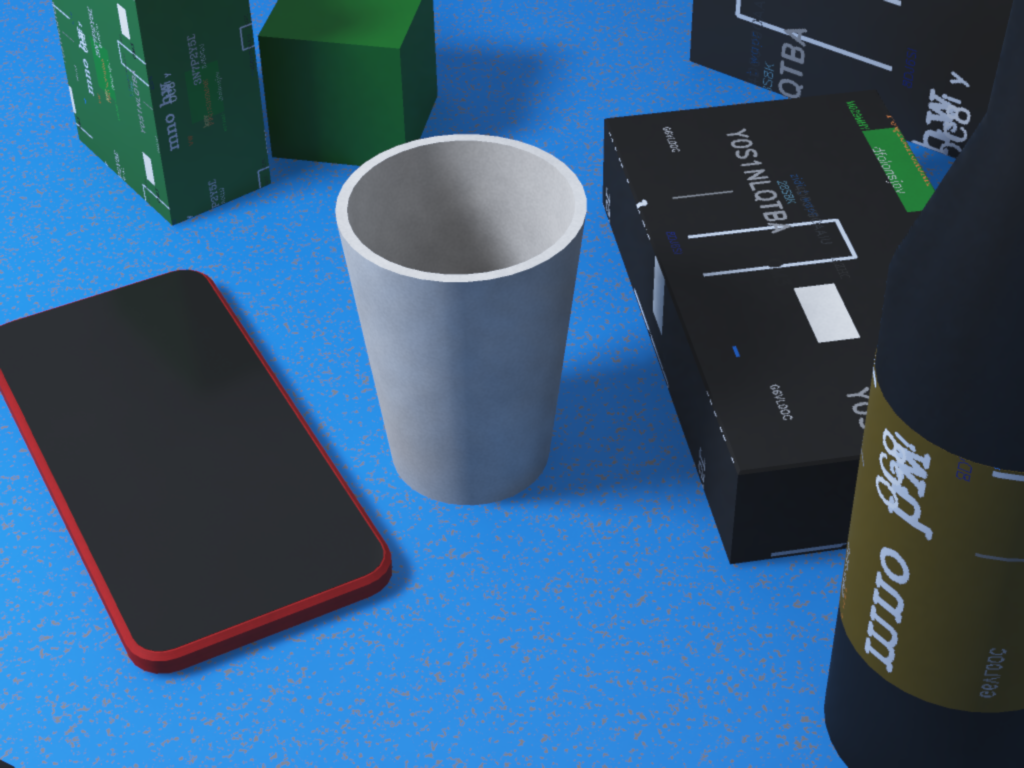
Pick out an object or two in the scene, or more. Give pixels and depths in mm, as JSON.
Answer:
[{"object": "phone", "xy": [184, 471], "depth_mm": 536}, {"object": "cup", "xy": [467, 331], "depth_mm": 483}]

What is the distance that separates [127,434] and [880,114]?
265mm

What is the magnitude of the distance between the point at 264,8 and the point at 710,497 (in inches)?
12.67

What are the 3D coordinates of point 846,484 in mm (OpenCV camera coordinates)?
(89, 27, 503)

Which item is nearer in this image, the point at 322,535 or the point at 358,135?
the point at 322,535

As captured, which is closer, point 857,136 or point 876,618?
point 876,618

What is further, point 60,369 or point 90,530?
point 60,369

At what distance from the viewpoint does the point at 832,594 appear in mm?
508

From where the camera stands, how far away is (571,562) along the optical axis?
51.8 cm

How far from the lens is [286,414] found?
553 mm

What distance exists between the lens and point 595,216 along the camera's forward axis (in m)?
0.64

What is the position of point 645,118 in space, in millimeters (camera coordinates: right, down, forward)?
(44, -87, 619)

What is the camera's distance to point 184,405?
557 mm

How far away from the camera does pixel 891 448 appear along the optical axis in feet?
1.30

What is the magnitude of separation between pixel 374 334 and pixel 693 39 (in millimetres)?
257

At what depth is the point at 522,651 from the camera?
494mm

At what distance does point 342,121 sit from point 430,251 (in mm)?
134

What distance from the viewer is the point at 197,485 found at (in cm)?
53.1
